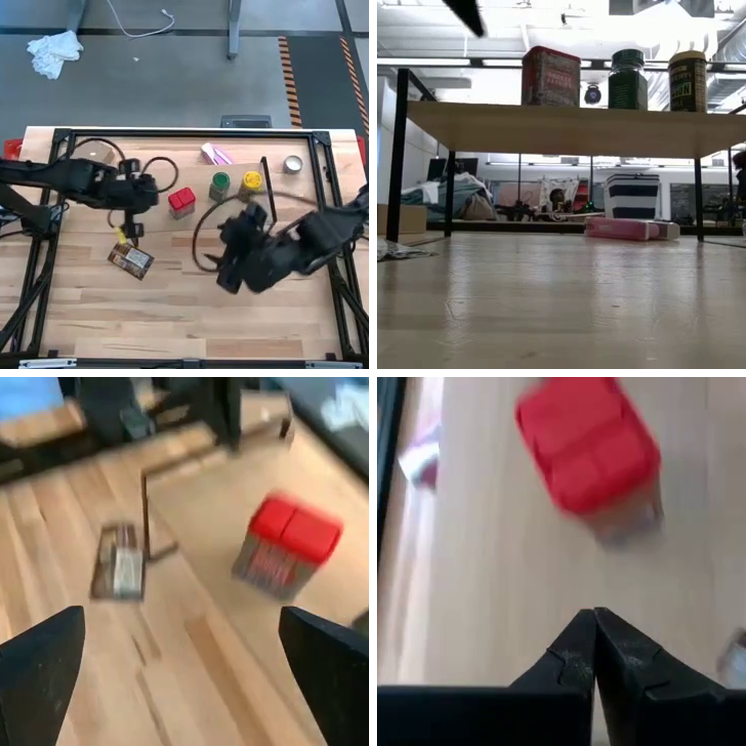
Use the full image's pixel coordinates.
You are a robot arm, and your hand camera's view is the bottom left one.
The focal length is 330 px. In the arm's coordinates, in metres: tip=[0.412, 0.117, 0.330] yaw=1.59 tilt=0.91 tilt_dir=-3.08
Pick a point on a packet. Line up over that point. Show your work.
Packet: at (119, 561)
Where the gripper would land: (175, 726)
Gap right in the picture ~ -0.079 m
Gap up in the picture ~ 0.226 m
Picture right, in the arm's axes = (cos(yaw), sin(yaw)) = (cos(1.59), sin(1.59)) = (-0.019, 1.000)
Picture up, in the arm's axes = (-sin(yaw), cos(yaw)) = (-1.000, -0.019)
Move = gap right * picture right + gap up * picture up = -0.079 * (-0.019, 1.000) + 0.226 * (-1.000, -0.019) = (-0.224, -0.083) m
Target = tip + move = (0.412, 0.117) + (-0.224, -0.083) = (0.188, 0.034) m
Distance to move = sqrt((-0.224)**2 + (-0.083)**2) = 0.239 m
Lined up to begin with (within 0.02 m)? 0.239 >= 0.02, so no
